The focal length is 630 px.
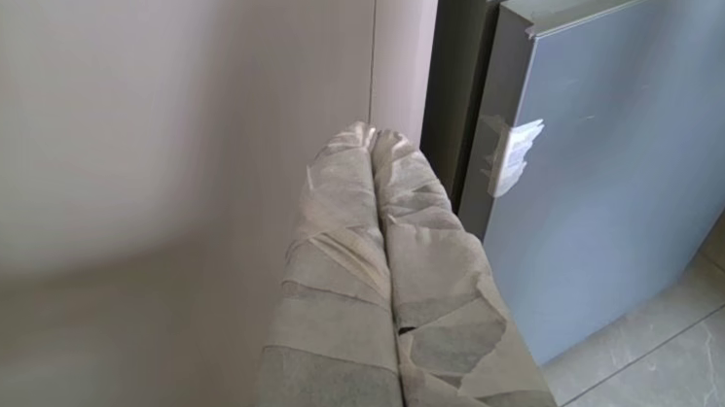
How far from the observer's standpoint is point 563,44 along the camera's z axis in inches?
22.00

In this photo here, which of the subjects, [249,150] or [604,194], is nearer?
[249,150]

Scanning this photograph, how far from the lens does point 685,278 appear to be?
53.67 inches

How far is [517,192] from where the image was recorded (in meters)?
0.689

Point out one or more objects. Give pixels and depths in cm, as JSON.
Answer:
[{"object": "white cabinet panel", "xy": [33, 118], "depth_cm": 41.8}]

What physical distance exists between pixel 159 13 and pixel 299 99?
155mm

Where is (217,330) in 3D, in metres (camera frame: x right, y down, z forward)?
(-0.161, 0.139, 0.702)

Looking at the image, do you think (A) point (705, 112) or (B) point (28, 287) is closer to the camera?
(B) point (28, 287)

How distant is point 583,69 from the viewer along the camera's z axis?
1.983 feet

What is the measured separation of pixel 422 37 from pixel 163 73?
0.807 feet

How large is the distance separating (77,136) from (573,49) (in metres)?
0.418

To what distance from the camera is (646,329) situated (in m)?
1.283

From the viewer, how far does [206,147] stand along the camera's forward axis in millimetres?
521

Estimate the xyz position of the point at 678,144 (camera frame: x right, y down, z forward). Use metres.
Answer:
(0.398, -0.077, 0.844)

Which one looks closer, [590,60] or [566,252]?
[590,60]

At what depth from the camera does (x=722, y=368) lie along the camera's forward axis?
123.4 centimetres

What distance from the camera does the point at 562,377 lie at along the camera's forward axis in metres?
1.206

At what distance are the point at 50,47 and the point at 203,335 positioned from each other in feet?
1.273
